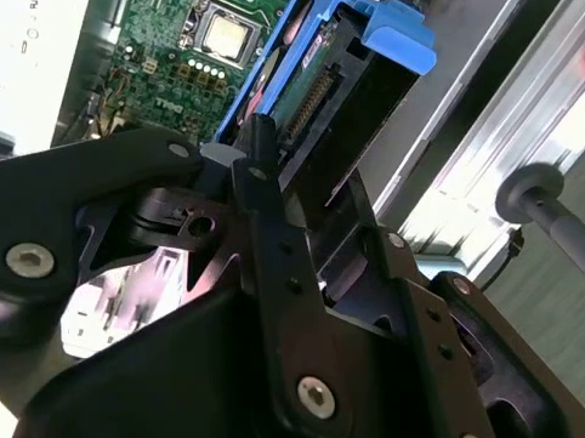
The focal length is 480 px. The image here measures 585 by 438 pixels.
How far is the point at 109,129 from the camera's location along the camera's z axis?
0.451 meters

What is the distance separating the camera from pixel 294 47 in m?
0.153

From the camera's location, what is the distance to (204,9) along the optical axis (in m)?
0.405

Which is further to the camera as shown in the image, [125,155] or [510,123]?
[510,123]

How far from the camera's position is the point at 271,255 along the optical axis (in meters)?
0.090

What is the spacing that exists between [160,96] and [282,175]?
1.138 ft

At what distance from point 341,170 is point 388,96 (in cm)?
2.4

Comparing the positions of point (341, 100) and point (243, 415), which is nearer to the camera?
point (243, 415)

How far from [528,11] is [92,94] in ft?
1.185

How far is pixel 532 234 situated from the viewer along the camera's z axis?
69.85 inches

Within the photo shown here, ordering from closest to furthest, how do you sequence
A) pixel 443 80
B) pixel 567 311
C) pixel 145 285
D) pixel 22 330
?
pixel 22 330 → pixel 443 80 → pixel 145 285 → pixel 567 311

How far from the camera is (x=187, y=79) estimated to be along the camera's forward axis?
441 mm

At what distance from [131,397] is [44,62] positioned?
286mm

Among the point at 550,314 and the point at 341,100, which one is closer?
the point at 341,100

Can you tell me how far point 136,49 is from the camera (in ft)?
1.373

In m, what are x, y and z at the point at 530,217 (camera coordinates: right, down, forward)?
(0.290, -0.002, 0.603)

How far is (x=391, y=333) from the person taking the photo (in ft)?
0.324

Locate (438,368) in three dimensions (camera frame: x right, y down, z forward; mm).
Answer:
(25, 25, 85)

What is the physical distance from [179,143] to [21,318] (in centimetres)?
5.9

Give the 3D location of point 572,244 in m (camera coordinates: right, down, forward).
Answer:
(0.297, 0.027, 0.529)

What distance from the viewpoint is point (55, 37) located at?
27.6cm

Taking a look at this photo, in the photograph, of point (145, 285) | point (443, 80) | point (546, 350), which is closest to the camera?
point (443, 80)

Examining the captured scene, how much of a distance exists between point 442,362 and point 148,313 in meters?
0.570
